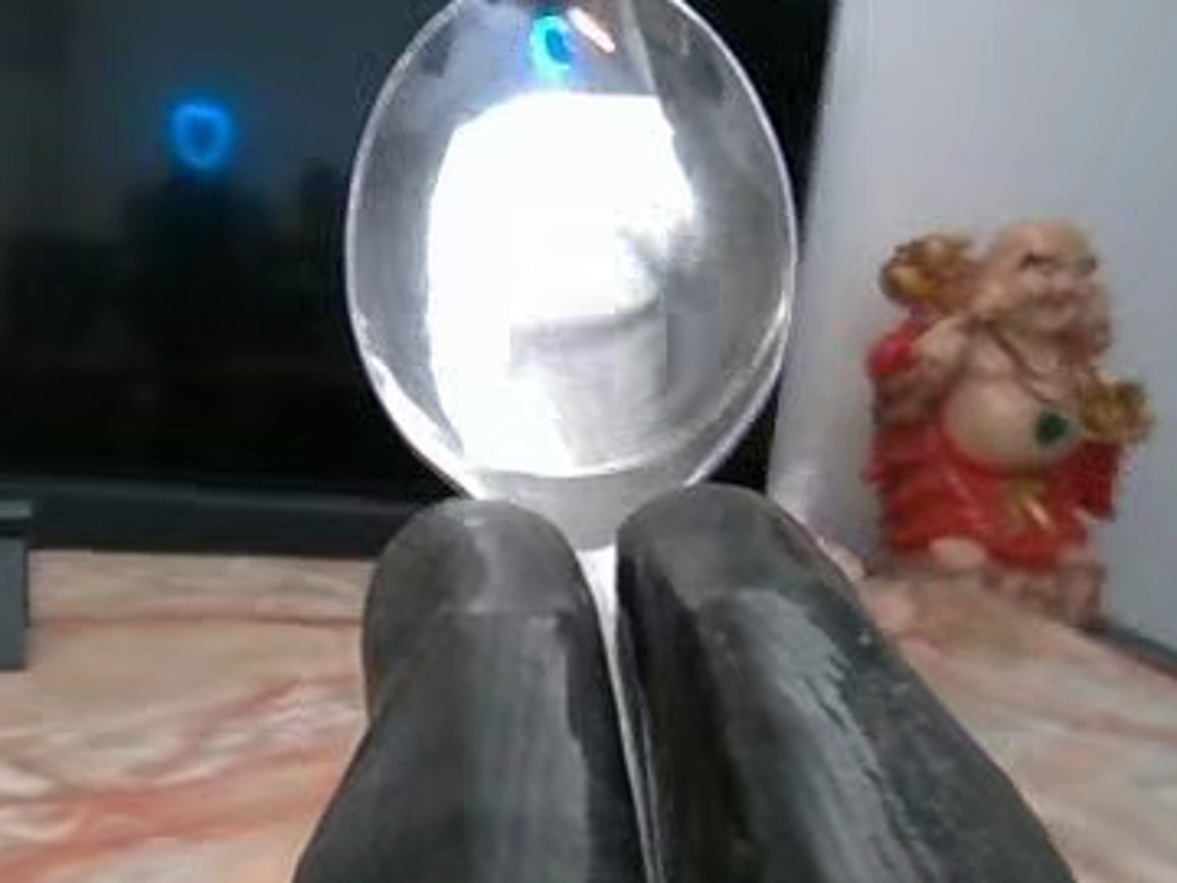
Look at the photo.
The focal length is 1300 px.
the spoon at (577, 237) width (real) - 2 in
